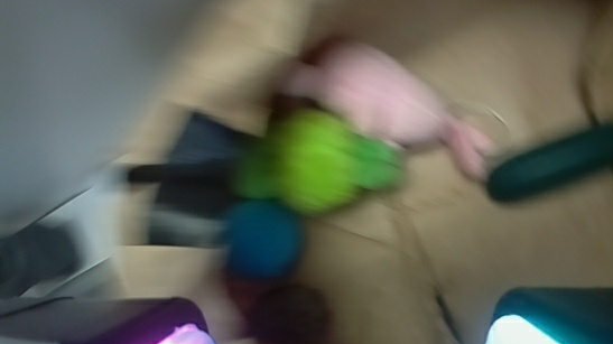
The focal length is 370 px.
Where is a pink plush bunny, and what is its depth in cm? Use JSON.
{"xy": [350, 76], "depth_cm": 14.9}
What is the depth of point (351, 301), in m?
0.191
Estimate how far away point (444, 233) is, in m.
0.185
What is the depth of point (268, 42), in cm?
10.2
